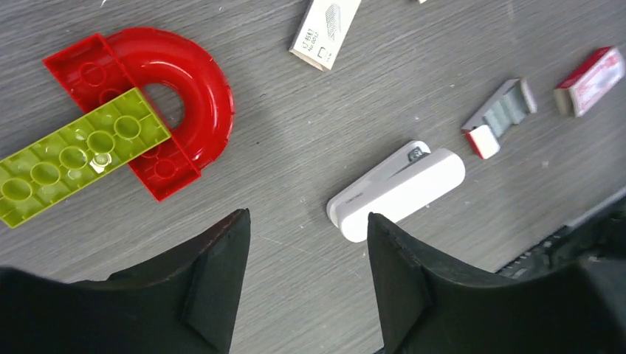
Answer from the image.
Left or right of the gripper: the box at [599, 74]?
right

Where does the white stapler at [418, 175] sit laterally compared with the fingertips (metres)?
right 0.079 metres

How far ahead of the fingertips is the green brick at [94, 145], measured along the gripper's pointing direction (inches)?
about 1.7 inches

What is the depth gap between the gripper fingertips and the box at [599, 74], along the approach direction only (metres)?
about 0.205 metres

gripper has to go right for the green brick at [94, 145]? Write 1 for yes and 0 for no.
0

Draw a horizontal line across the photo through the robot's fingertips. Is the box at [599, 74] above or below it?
above

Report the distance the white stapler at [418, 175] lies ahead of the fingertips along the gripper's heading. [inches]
about 2.7 inches

